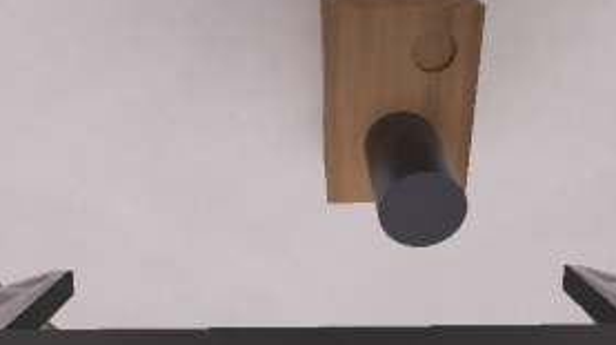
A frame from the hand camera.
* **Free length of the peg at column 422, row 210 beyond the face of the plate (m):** 0.05
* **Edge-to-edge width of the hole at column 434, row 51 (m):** 0.02
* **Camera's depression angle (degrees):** 60
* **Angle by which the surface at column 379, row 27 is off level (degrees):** 0
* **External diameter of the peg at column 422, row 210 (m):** 0.03
